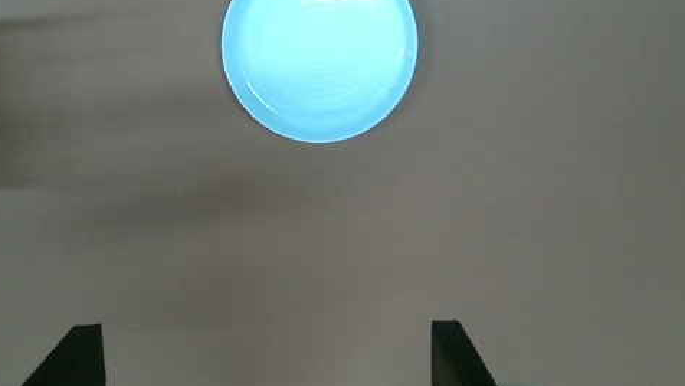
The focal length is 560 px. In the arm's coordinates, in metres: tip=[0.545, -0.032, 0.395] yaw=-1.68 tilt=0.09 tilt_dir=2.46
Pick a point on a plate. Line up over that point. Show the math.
Plate: pixel (318, 35)
Where the gripper would land: (308, 116)
Error right in the image ≈ 0.010 m
Error up in the image ≈ 0.079 m
Image right, in the arm's axes = (cos(yaw), sin(yaw)) = (cos(-1.68), sin(-1.68)) = (-0.109, -0.994)
Image up, in the arm's axes = (-sin(yaw), cos(yaw)) = (0.994, -0.109)
Move = error right · image right + error up · image up = 0.010 · (-0.109, -0.994) + 0.079 · (0.994, -0.109) = (0.077, -0.019) m
New position = tip + move = (0.545, -0.032) + (0.077, -0.019) = (0.622, -0.051) m
Distance to move = √(0.077² + (-0.019)²) = 0.079 m
Already lined up (within 0.02 m)? 0.079 ≥ 0.02, so no
